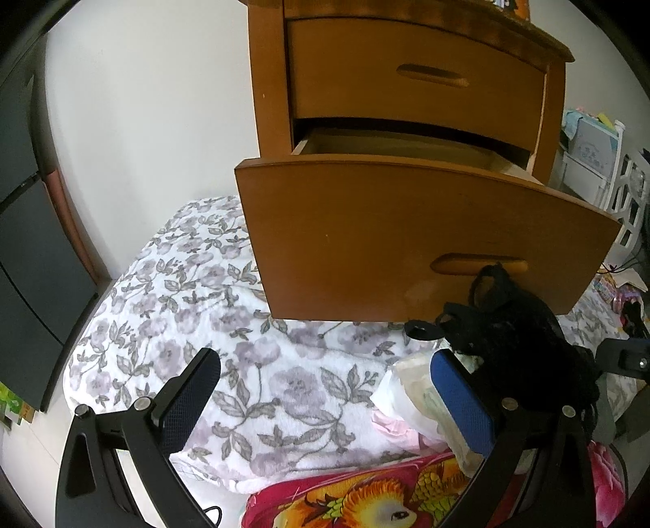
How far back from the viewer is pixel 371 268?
0.190 m

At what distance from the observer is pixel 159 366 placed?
0.323 m

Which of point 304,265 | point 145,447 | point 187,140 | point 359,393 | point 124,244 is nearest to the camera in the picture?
point 145,447

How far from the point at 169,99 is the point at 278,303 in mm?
841

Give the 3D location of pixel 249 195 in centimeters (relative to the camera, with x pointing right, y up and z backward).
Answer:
(-4.9, 5.4, -15.2)

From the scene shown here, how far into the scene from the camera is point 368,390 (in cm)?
30.1

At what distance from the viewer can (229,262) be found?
50.4 centimetres

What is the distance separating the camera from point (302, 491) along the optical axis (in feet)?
0.546

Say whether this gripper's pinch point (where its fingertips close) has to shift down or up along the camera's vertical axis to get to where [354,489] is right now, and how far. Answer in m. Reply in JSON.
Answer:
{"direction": "down", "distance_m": 0.140}

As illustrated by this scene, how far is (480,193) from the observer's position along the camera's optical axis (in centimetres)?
13.7

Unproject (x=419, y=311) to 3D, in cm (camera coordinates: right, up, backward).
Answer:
(9.0, -3.2, -22.1)

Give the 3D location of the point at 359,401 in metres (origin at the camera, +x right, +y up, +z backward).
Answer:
(0.046, -0.160, -0.291)

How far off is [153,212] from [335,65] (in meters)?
0.996

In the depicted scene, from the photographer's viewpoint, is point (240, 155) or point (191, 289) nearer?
point (191, 289)

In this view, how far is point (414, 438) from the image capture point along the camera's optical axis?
0.231 metres

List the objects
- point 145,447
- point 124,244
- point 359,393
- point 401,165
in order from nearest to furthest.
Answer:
point 145,447 < point 401,165 < point 359,393 < point 124,244

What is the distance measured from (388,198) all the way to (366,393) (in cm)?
25.2

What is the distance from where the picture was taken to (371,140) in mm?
388

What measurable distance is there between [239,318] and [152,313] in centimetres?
19.6

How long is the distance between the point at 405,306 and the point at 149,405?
0.207 m

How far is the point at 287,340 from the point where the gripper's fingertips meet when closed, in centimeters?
24.6

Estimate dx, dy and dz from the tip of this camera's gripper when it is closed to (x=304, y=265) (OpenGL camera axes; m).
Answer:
(-0.014, 0.044, -0.062)

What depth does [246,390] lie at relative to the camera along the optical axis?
0.996 ft

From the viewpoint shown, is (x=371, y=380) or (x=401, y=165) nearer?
(x=401, y=165)

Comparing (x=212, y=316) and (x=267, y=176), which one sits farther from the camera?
(x=212, y=316)

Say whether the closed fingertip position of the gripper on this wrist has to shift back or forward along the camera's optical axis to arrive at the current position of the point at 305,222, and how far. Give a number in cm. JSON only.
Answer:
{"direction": "forward", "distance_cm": 3.5}

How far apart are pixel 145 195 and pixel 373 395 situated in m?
1.095
